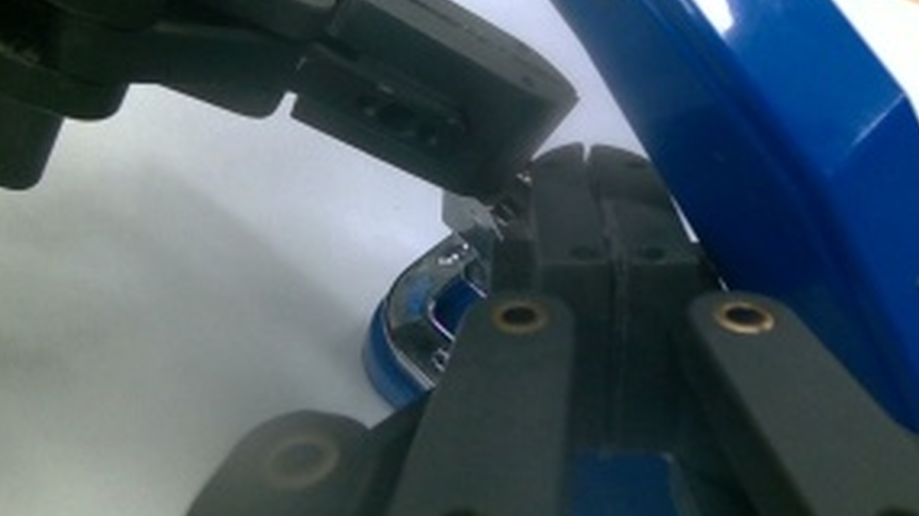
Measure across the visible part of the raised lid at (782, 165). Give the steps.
Physical span ≈ 2.5 cm
Opposite edges: (692, 221), (903, 91)
Span in the image = √((903 − 692)² + (221 − 91)²) = 248 px
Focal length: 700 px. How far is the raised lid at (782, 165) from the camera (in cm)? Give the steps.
Depth = focal length × physical span ÷ span in the image = 700 × 2.5 ÷ 248 = 7.1 cm
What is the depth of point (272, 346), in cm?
14.3
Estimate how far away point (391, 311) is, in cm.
13.2
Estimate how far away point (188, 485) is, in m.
0.12
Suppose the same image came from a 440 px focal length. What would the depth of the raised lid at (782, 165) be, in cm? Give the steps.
Depth = focal length × physical span ÷ span in the image = 440 × 2.5 ÷ 248 = 4.4 cm
